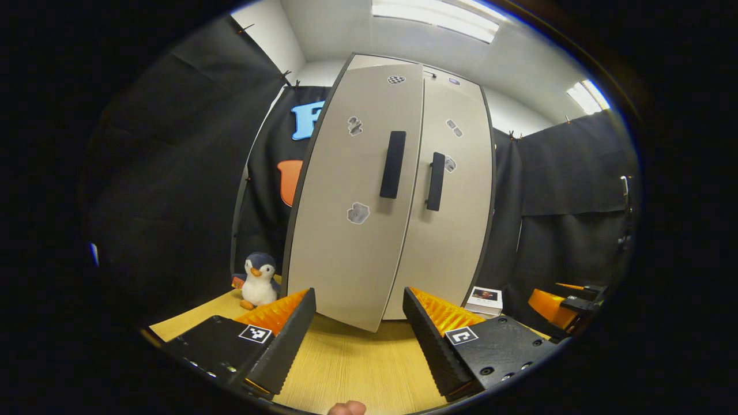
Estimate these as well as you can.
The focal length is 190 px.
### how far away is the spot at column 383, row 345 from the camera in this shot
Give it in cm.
Roughly 37.0cm from the viewpoint.

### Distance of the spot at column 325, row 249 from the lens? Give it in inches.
Roughly 14.1in from the viewpoint.

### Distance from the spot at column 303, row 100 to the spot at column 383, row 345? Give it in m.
Approximately 1.557m.

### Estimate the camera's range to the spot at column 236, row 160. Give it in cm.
Roughly 77.5cm from the viewpoint.

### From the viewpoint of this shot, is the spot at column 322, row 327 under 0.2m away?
no

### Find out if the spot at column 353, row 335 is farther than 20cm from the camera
yes

